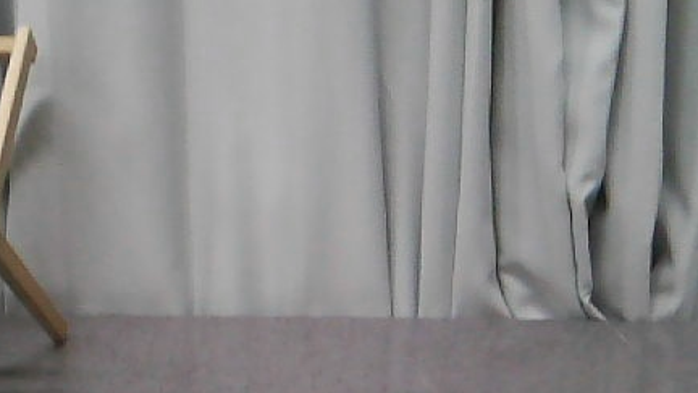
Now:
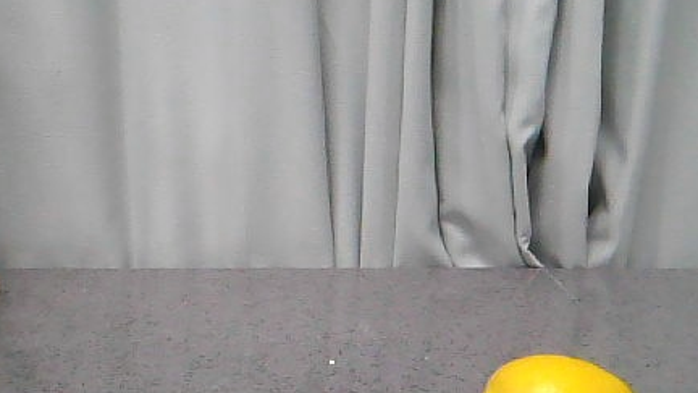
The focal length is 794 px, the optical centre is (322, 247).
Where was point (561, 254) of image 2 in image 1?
[624, 307]
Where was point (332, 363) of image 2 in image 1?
out of view
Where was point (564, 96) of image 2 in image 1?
[625, 150]
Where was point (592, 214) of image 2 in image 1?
[655, 267]
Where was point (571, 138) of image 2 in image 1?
[632, 191]
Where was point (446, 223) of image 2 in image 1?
[506, 275]
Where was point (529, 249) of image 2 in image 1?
[590, 301]
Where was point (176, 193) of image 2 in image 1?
[238, 244]
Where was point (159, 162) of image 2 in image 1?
[222, 214]
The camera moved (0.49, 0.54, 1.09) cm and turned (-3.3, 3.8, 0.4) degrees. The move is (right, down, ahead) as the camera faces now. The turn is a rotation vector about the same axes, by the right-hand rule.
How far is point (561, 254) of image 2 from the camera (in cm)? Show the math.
Same point in image 1: (624, 307)
Lens distortion: small
Corrected for the turn = (624, 307) rotated by (3.3, -3.8, -0.4) degrees = (565, 258)
Shift in x = 565 - 561 = 4 px, too small to triangulate
Depth ≈ 79.2 cm
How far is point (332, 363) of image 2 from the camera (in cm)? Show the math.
Same point in image 1: out of view, so can't triangulate
Depth ≈ 58.7 cm
